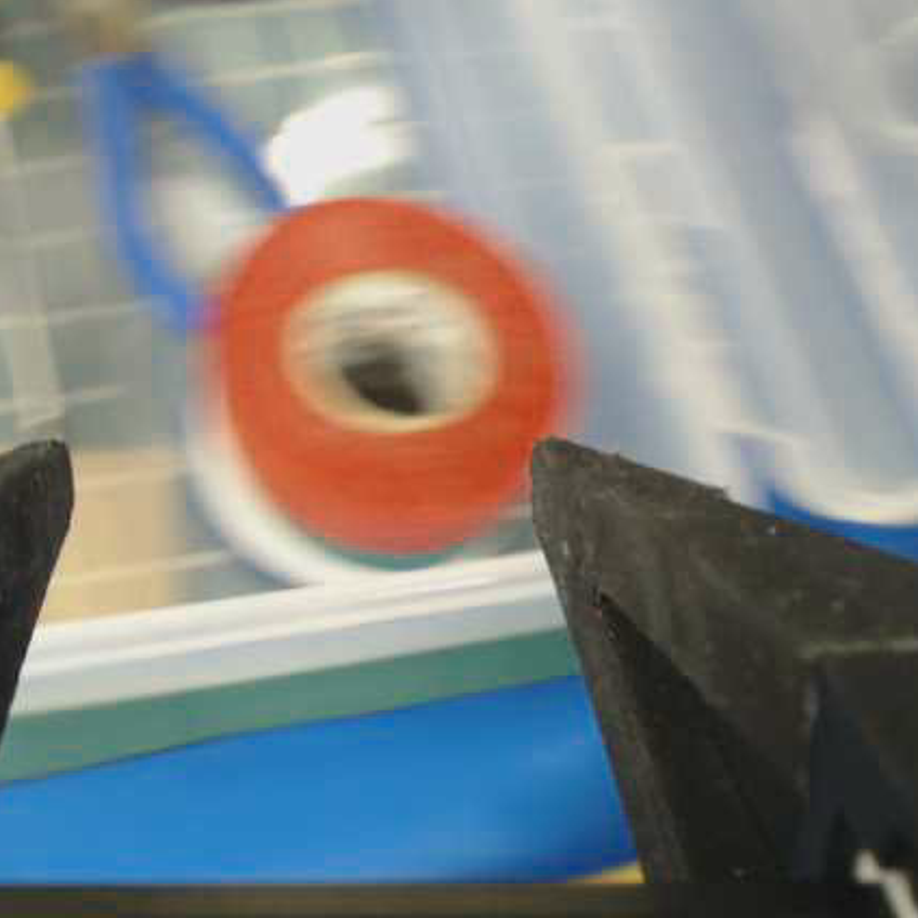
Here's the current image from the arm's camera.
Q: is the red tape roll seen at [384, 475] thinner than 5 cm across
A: No
